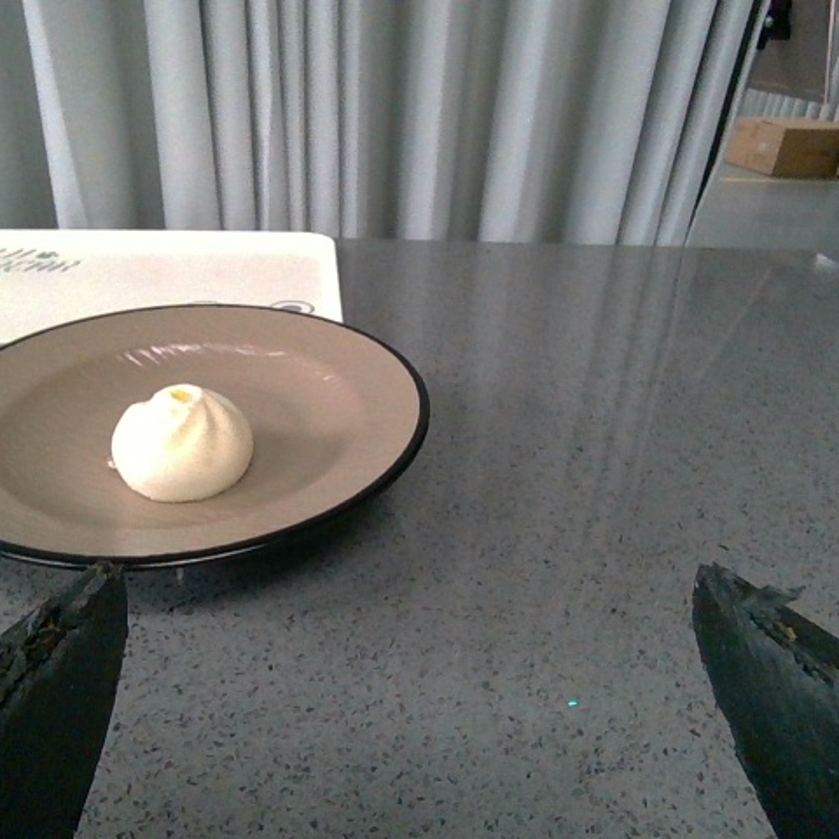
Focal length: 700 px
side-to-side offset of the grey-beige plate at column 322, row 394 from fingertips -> Left 17 mm
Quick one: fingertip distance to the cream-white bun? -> 186 mm
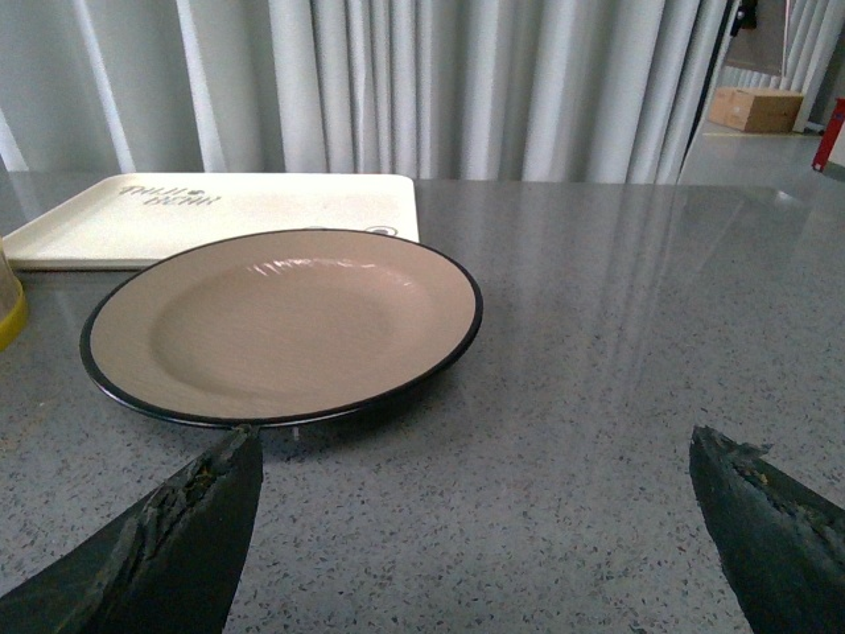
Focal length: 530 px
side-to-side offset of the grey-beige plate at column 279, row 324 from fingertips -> Left 103 mm
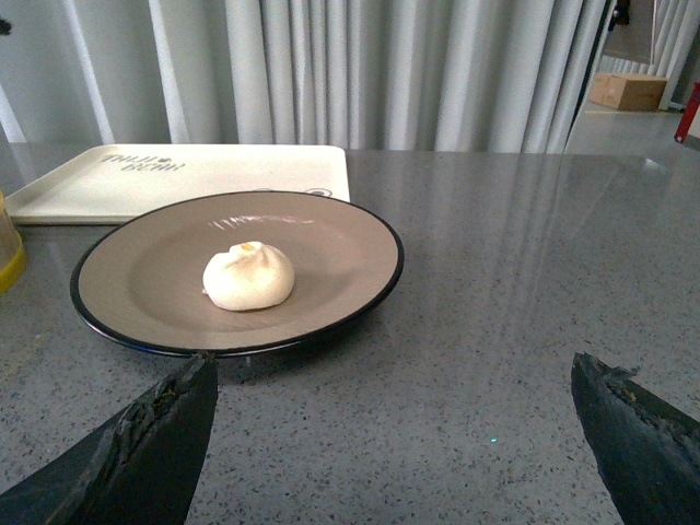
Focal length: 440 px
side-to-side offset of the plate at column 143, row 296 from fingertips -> Left 145 mm
